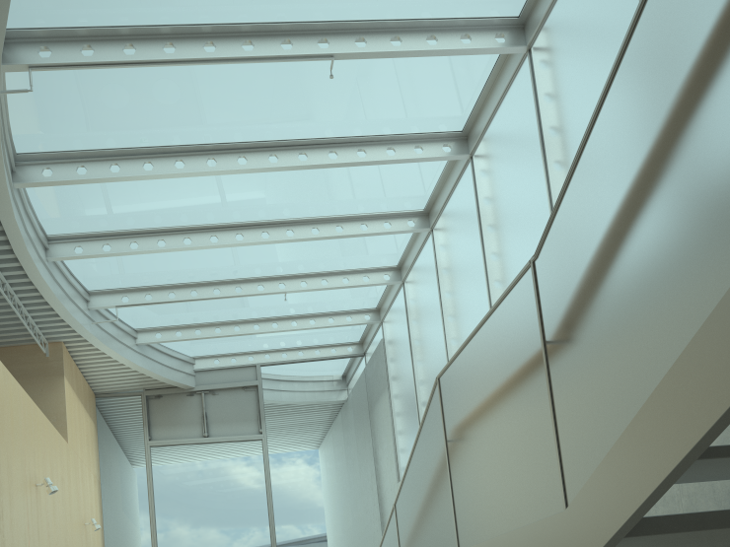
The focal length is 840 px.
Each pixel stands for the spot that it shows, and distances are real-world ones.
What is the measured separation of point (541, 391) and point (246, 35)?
491 centimetres

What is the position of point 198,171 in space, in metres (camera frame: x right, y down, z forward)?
(-1.59, -0.92, 8.71)

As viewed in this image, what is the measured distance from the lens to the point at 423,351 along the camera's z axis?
11.3 m

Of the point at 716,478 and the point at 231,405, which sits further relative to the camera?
the point at 231,405

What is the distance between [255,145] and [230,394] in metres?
6.95

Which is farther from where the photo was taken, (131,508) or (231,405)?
(231,405)

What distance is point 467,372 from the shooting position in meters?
4.25

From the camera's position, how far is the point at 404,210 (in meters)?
10.8

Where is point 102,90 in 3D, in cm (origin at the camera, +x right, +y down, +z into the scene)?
(-217, -144, 773)

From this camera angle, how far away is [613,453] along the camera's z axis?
8.67ft

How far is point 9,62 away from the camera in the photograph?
6917 mm

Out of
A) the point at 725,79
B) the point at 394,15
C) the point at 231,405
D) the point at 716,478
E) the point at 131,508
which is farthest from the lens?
the point at 231,405

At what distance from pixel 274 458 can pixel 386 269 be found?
13.9ft

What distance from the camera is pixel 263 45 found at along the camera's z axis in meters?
7.35

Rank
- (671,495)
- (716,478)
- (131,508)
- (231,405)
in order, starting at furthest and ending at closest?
(231,405)
(131,508)
(671,495)
(716,478)

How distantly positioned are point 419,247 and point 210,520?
6084 mm

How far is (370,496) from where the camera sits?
14.5 meters

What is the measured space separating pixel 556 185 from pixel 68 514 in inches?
289

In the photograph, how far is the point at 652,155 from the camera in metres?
2.54

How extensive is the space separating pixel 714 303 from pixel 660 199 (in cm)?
41

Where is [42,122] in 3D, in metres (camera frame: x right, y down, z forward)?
(-2.78, -1.23, 8.00)

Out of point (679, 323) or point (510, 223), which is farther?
point (510, 223)

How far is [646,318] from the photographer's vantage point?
2.52 m
